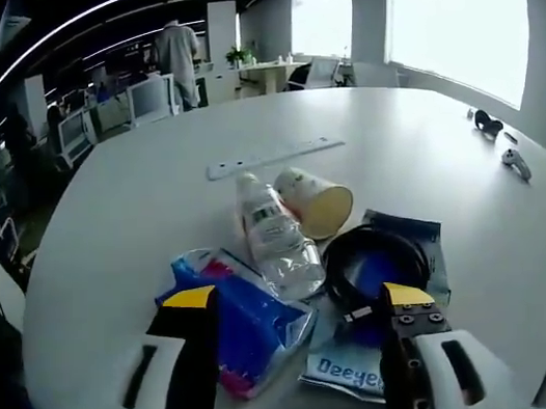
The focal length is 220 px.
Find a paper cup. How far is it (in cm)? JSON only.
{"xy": [318, 200], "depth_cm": 21.6}
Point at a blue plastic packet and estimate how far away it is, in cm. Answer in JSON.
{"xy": [263, 329], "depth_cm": 13.7}
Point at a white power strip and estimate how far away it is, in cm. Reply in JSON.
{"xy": [221, 169], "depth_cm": 38.3}
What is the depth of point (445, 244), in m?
0.231
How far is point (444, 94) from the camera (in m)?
1.713
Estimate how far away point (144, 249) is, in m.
0.234
